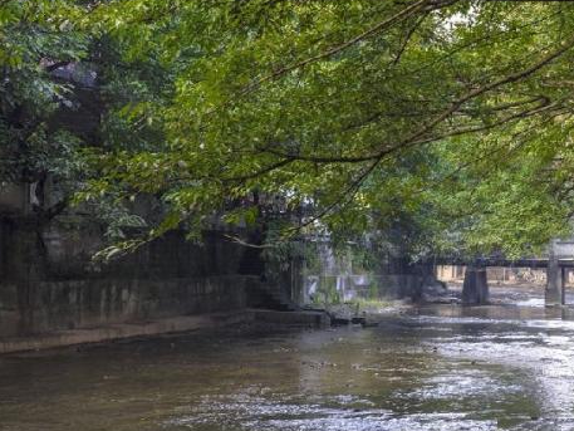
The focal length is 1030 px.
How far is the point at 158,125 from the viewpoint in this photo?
23722 mm

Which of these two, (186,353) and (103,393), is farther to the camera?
(186,353)

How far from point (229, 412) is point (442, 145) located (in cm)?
996

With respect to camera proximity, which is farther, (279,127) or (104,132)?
(104,132)

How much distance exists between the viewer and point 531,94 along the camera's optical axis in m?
11.8

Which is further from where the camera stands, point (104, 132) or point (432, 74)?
point (104, 132)

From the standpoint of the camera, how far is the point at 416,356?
24.9m

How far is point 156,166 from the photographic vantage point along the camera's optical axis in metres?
10.2

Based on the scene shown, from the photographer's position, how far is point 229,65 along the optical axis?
10.3 metres

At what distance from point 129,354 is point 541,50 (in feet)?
52.6

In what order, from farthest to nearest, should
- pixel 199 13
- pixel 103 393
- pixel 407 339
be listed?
pixel 407 339, pixel 103 393, pixel 199 13

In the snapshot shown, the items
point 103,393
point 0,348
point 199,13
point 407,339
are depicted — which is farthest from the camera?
point 407,339

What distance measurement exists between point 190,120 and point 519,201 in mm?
12913

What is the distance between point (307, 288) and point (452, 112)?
3303 cm

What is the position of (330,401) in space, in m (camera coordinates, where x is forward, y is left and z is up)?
(16.87, -0.72, -3.05)

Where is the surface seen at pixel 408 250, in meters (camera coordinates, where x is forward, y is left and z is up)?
(47.60, -5.67, -1.64)

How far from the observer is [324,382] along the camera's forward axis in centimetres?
1947

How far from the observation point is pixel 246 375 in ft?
68.2

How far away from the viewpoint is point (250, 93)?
10173 millimetres

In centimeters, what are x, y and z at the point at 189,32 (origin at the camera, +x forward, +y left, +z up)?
(1045, 98, 185)

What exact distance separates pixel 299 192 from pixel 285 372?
1050 centimetres

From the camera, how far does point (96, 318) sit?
29.8m

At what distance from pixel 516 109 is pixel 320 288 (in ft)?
105
